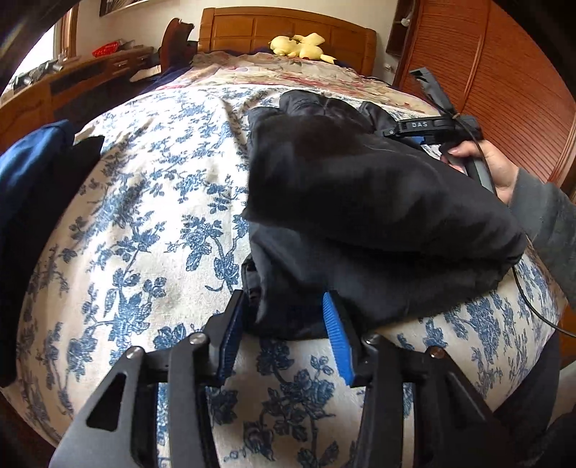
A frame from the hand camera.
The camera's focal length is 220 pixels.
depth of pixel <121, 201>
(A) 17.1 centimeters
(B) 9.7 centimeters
(A) 17.1 centimeters
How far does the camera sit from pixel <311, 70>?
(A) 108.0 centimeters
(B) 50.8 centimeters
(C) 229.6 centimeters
(A) 108.0 centimeters
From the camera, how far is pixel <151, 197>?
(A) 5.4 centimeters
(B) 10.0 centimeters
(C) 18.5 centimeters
(C) 18.5 centimeters
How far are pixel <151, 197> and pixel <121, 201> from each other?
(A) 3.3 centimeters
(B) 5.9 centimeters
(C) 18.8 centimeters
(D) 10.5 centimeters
(A) 3.3 centimeters
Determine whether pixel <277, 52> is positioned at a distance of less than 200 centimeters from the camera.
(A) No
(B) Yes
(B) Yes
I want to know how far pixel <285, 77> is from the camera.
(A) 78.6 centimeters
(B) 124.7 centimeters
(A) 78.6 centimeters
